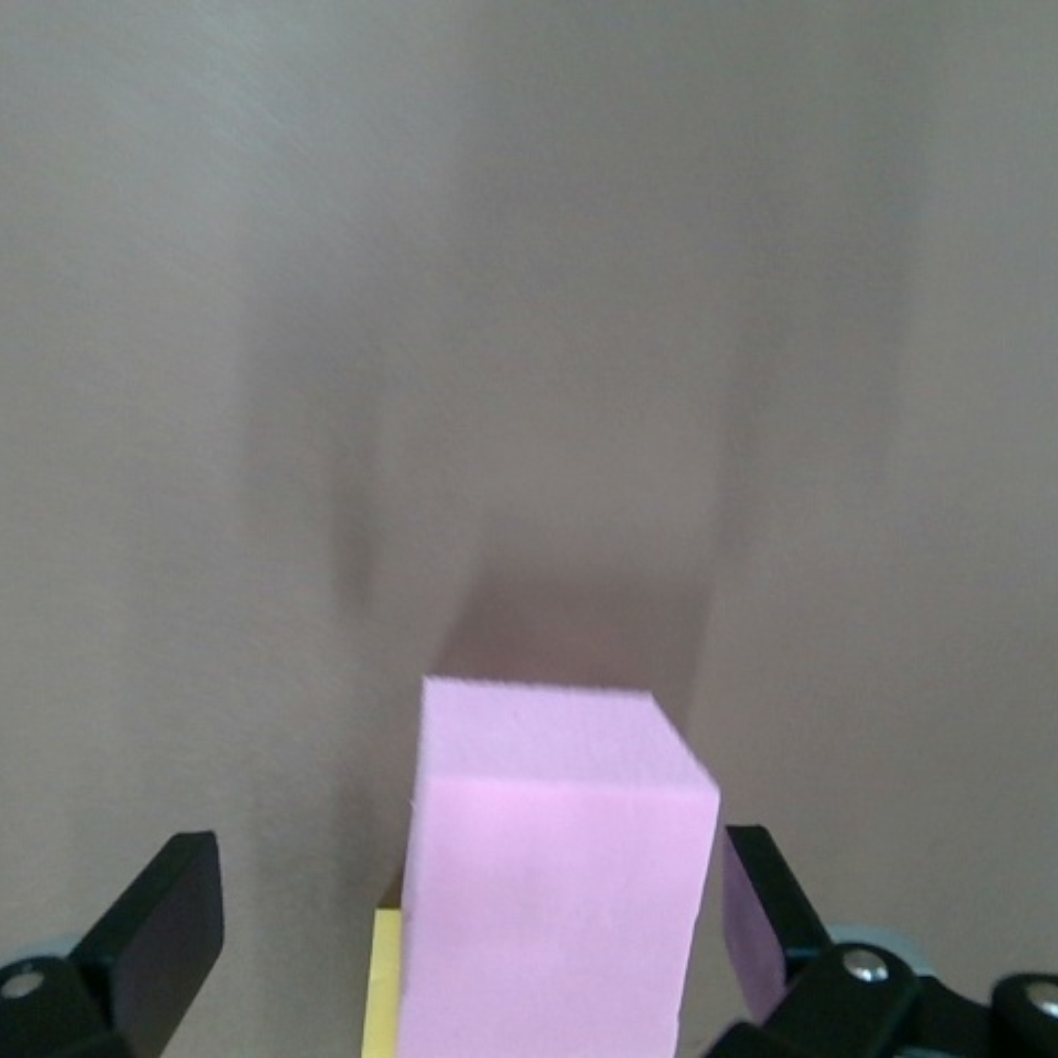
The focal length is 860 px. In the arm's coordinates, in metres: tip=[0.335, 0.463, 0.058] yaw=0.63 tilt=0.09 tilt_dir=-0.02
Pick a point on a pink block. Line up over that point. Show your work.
Pink block: at (563, 821)
Where the gripper would land: (471, 842)
Error right in the image ≈ 0.018 m
Error up in the image ≈ 0.004 m
Image right, in the arm's axes = (cos(yaw), sin(yaw)) = (cos(0.63), sin(0.63)) = (0.808, 0.589)
Image up, in the arm's axes = (-sin(yaw), cos(yaw)) = (-0.589, 0.808)
Move = error right * image right + error up * image up = 0.018 * (0.808, 0.589) + 0.004 * (-0.589, 0.808) = (0.012, 0.014) m
New position = tip + move = (0.335, 0.463) + (0.012, 0.014) = (0.347, 0.477) m
Length of the move = sqrt(0.012^2 + 0.014^2) = 0.018 m
Lined up already (within 0.02 m)? 0.018 < 0.02, so yes
